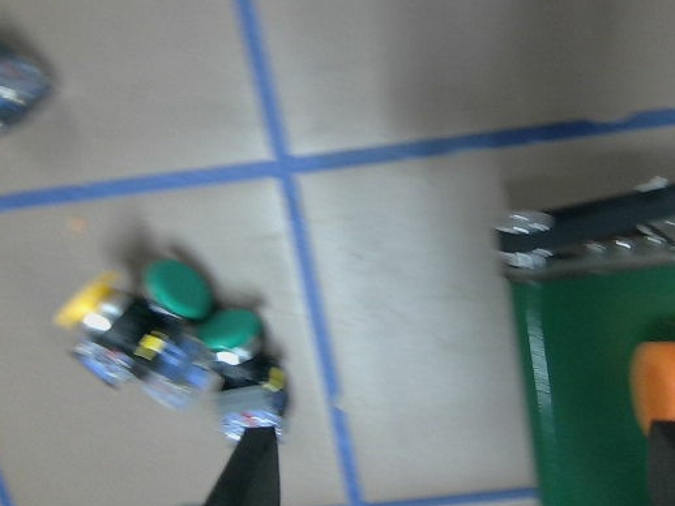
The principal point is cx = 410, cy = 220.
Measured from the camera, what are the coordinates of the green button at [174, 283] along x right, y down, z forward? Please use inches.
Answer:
-5.4, 1.5, 13.9
